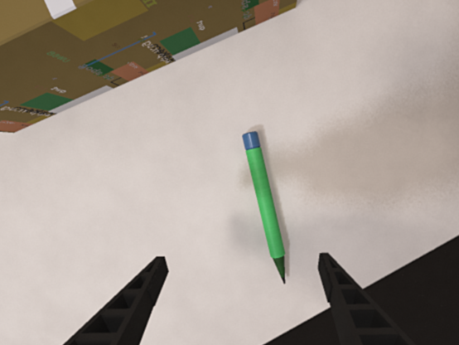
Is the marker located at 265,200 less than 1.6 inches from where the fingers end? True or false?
False.

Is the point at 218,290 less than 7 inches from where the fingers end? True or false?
True.

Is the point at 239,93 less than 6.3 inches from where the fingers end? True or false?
True.

